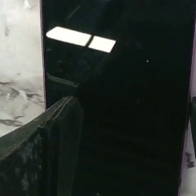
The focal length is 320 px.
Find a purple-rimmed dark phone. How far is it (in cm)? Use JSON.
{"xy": [119, 29], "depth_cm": 14.2}
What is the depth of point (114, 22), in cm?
14.2
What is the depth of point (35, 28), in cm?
15.8
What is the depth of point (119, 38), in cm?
14.4
